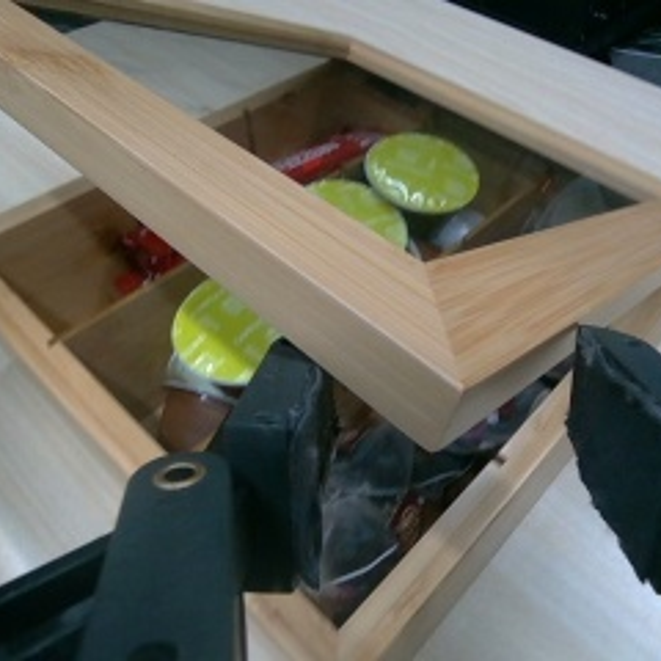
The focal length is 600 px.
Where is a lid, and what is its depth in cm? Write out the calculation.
Location: (420, 172)
Edge pixels: (374, 149), (470, 197)
Apparent size = √((470 - 374)² + (197 - 149)²) = 107 px
True size ≈ 5.1 cm
Depth = focal length · true size / apparent size = 600 · 5.1 / 107 = 28.6 cm
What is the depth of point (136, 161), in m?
0.109
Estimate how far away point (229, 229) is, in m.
0.096
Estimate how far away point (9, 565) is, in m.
0.228
